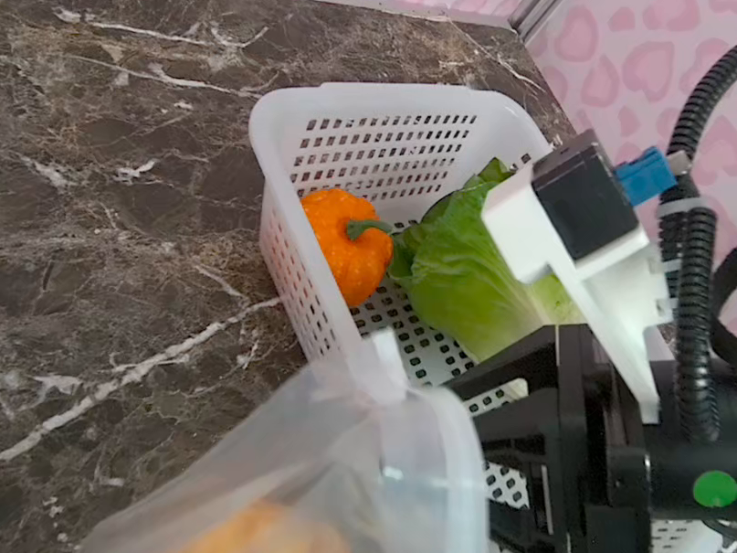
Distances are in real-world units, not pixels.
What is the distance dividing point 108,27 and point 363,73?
0.221 m

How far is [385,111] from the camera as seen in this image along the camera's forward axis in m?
0.427

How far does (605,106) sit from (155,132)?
23.54 inches

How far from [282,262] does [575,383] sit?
0.745ft

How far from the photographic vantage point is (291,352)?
0.422 metres

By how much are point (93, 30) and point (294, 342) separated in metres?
0.255

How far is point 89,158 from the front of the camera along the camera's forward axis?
42.0cm

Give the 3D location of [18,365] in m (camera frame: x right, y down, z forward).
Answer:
(-0.174, 0.041, 0.349)

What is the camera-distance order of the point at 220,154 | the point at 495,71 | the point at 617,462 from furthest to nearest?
the point at 495,71
the point at 220,154
the point at 617,462

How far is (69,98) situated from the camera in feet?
1.424

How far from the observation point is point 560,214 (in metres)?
0.174

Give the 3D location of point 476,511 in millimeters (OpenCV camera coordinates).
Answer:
(16, 31, 87)

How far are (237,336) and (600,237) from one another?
0.284 metres

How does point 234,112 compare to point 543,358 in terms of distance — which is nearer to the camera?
point 543,358

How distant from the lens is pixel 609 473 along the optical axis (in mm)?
188

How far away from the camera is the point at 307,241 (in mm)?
334

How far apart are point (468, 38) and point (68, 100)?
465 mm

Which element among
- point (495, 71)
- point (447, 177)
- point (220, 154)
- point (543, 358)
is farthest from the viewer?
point (495, 71)

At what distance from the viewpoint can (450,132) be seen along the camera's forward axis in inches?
19.28

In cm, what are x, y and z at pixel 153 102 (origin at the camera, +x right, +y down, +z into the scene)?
(-14.9, -11.7, 46.5)

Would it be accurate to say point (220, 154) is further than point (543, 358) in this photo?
Yes

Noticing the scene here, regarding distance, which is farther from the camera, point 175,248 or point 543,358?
point 175,248

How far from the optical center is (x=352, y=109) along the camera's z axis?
0.407m
